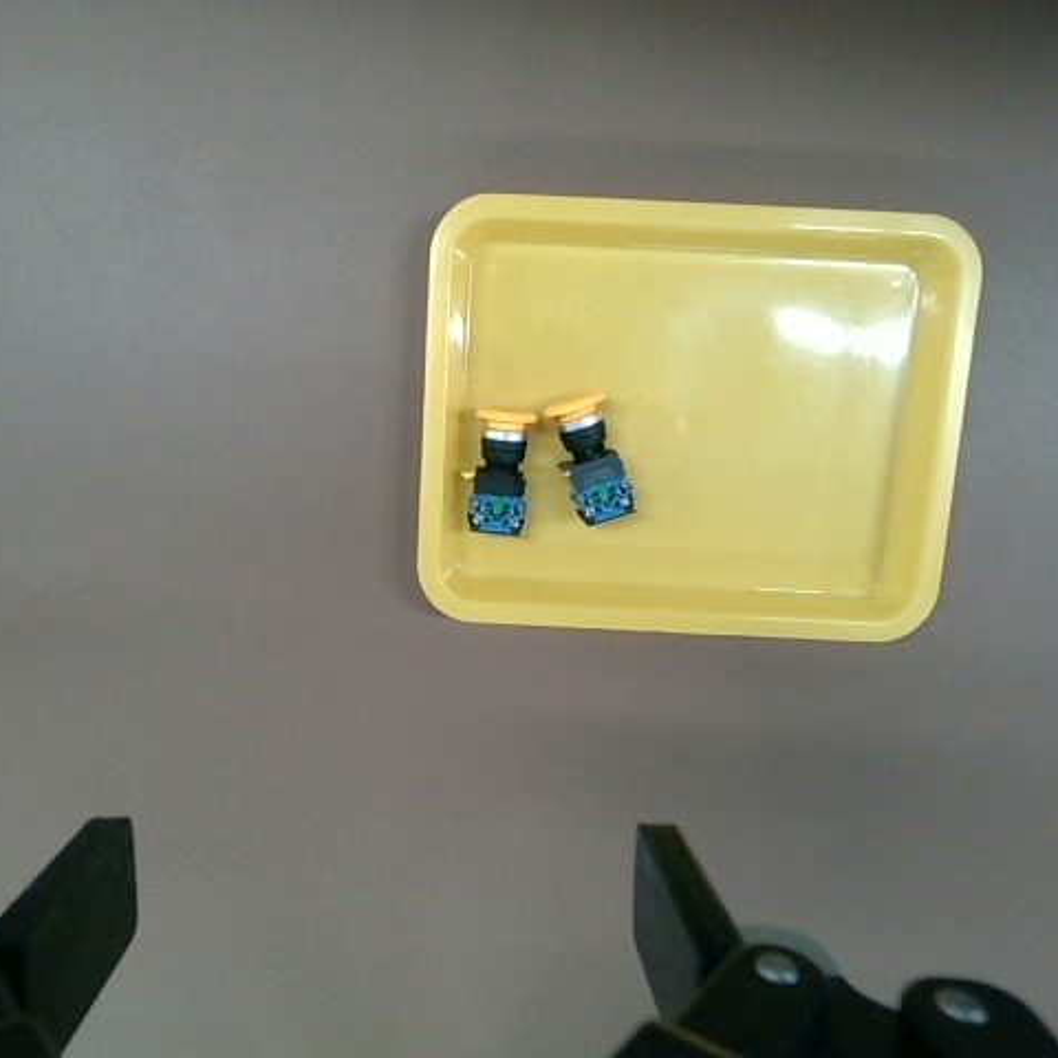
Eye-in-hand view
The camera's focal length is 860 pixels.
1. Determine whether the yellow tray at x=779, y=353 is wider than 0.22 m.
1. Yes 2. No
1
2. Guess how far the yellow tray at x=779, y=353 is from the lens.
1. 0.304 m 2. 0.548 m
2
